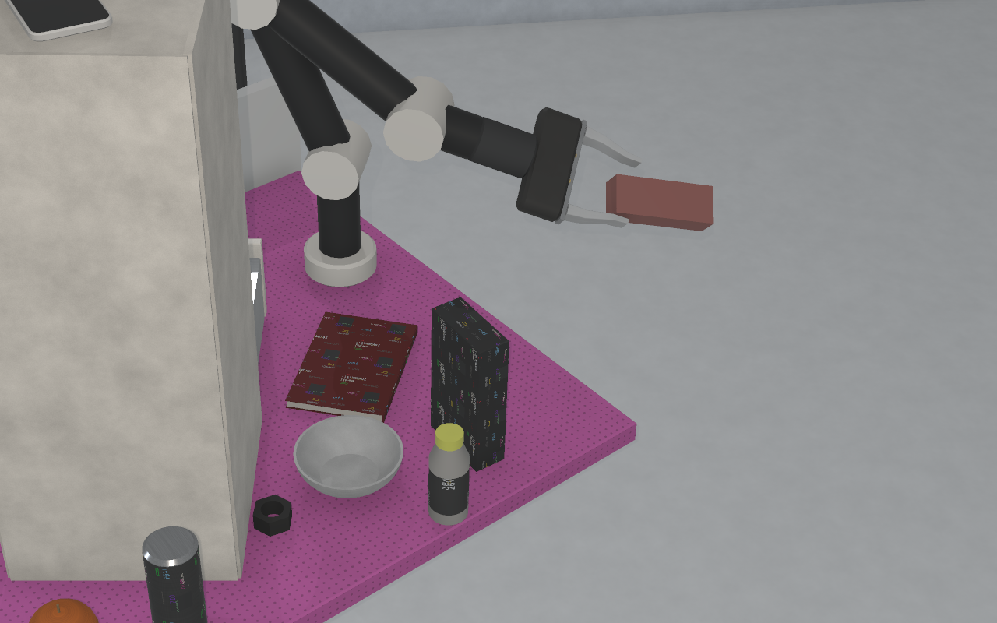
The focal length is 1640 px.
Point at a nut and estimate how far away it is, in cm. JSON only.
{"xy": [274, 522], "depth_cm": 175.5}
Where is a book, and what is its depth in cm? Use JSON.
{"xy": [352, 367], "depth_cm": 197.4}
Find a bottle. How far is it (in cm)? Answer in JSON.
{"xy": [449, 476], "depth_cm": 174.1}
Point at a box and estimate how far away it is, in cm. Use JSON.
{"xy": [470, 379], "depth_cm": 178.6}
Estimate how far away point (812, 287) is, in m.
3.73
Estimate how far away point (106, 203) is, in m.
1.42
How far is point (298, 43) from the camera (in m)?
1.91
